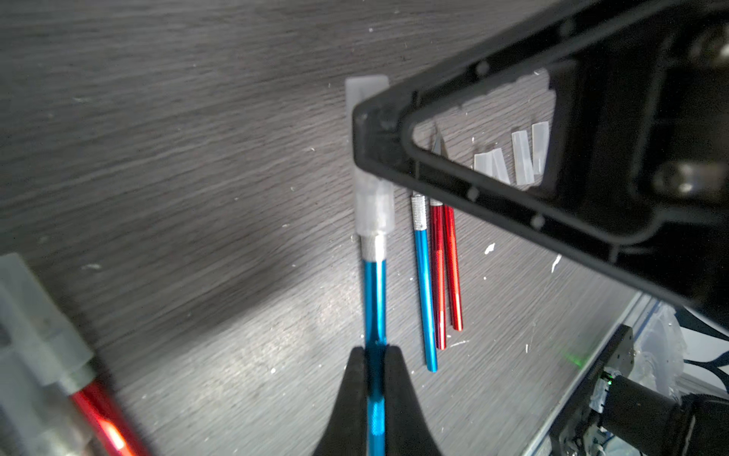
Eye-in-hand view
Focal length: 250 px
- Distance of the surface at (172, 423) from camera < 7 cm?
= No.
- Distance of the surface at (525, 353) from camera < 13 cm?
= No.
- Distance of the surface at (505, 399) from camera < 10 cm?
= No.
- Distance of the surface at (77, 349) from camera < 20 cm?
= Yes.
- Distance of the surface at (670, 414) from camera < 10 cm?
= No.
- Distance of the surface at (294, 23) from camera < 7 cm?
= No.
